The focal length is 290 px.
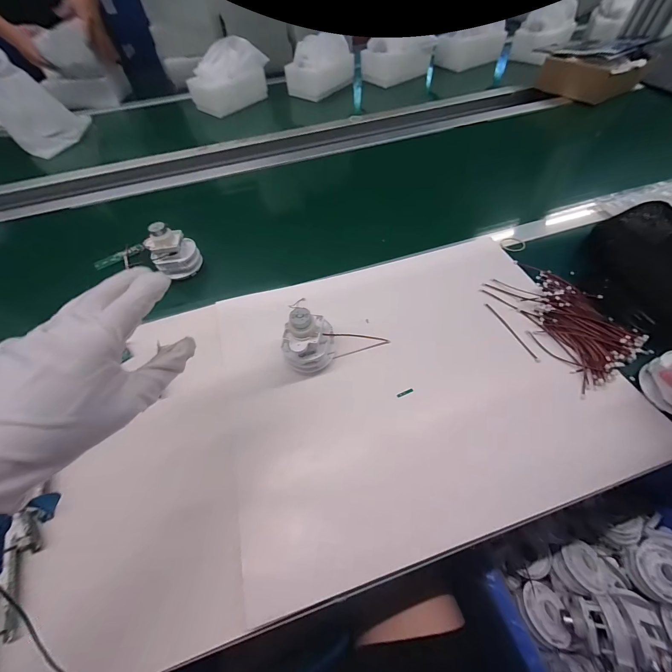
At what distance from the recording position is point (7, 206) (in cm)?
64.1

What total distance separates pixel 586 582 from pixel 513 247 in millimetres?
534

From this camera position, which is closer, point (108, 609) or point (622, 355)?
point (108, 609)

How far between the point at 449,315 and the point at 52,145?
1148mm

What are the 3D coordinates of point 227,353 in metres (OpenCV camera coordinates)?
(-0.152, 0.024, 0.405)

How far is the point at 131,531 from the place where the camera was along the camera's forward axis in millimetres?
324

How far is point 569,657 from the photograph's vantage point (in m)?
0.43

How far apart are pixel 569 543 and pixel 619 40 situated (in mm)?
1294

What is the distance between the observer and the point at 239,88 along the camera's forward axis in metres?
0.91

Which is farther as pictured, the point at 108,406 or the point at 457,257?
the point at 457,257

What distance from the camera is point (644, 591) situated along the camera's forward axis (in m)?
0.46

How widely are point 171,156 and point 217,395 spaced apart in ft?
2.22

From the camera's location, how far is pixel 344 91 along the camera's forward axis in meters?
1.01

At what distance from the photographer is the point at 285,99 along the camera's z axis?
0.98 metres

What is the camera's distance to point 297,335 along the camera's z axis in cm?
33.8

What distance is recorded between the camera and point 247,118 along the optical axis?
0.98m

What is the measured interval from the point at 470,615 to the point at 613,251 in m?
0.55

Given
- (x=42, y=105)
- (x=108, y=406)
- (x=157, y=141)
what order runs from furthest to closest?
1. (x=157, y=141)
2. (x=42, y=105)
3. (x=108, y=406)

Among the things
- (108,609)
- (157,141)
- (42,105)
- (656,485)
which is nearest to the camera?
(108,609)

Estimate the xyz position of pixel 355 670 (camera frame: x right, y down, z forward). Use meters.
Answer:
(0.025, 0.430, 0.373)

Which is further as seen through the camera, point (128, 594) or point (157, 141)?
point (157, 141)

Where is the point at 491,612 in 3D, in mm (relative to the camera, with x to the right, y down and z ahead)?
(206, 367, 385)

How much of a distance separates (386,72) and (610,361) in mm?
1159
